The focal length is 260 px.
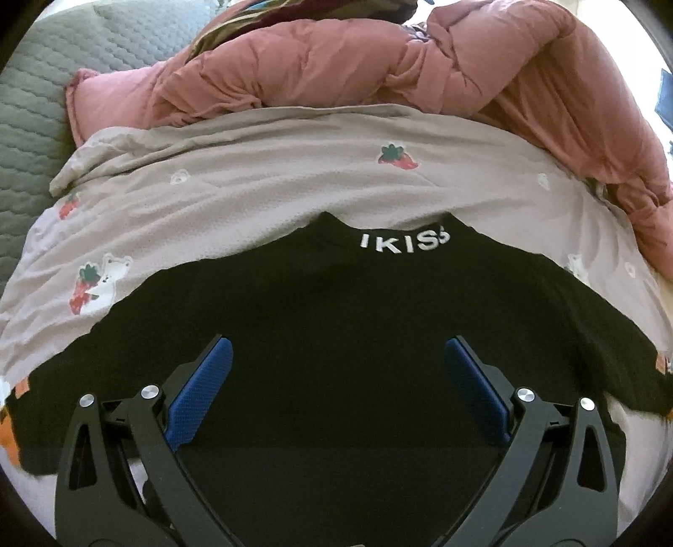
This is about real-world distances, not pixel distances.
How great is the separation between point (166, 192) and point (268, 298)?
0.783ft

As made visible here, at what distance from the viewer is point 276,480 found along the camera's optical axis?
11.2 centimetres

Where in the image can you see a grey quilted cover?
(46, 97)

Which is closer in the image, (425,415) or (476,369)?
(476,369)

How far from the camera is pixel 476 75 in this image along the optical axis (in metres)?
0.299

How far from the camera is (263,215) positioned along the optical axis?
0.259 metres

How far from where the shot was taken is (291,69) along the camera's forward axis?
320mm

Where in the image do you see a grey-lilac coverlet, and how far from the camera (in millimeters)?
(261, 185), 277 millimeters

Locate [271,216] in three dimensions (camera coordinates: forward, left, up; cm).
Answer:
(25.7, 6.7, 5.4)

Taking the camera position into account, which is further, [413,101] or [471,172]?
[413,101]

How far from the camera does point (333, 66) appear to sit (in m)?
0.324

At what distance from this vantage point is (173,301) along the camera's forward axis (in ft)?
0.602

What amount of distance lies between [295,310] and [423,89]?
406 millimetres

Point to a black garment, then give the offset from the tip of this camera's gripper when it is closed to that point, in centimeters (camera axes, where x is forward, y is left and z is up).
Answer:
(337,320), offset (5.2, -0.1, -0.2)

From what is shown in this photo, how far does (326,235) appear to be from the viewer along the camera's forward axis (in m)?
0.233

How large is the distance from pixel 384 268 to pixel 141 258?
0.251 metres

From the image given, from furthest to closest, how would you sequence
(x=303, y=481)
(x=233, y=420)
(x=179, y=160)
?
(x=179, y=160) → (x=233, y=420) → (x=303, y=481)

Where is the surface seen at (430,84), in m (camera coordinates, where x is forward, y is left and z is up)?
(0.331, -0.157, 0.307)

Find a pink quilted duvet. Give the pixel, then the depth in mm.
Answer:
(379, 72), 340 mm

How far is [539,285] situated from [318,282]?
223 mm

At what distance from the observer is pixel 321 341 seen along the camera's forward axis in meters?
0.171
